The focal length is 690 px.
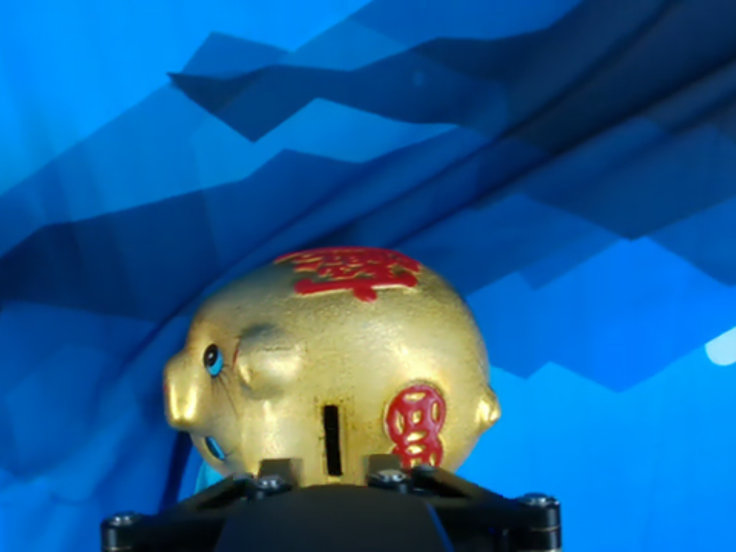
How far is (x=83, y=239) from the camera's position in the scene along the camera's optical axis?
0.359 metres

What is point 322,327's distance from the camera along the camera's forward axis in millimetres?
301

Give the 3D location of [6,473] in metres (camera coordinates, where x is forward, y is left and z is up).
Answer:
(0.386, 0.206, -0.112)

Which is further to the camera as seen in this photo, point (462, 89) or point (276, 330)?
point (462, 89)

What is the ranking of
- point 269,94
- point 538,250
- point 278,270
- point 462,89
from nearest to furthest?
point 278,270 → point 269,94 → point 462,89 → point 538,250

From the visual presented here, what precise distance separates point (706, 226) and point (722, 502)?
231 millimetres

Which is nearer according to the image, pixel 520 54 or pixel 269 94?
pixel 269 94

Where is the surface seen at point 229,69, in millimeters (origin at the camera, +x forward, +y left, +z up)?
(353, 71, 105)

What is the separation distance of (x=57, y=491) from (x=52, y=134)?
8.10 inches

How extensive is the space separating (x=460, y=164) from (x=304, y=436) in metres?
0.189

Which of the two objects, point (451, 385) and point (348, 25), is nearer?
point (451, 385)

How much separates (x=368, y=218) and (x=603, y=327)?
183 millimetres

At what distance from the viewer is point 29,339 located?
0.367 m

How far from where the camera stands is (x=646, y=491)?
20.57 inches

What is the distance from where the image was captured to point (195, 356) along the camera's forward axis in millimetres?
326

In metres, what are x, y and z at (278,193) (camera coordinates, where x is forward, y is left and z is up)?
(0.380, 0.049, 0.045)

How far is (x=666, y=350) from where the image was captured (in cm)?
48.6

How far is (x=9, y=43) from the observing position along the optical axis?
0.322 metres

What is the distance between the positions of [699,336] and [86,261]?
40.1cm

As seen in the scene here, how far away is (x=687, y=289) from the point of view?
1.554ft

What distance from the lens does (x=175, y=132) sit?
355 millimetres

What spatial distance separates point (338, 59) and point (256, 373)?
176 mm

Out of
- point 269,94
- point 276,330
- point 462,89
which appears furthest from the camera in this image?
point 462,89
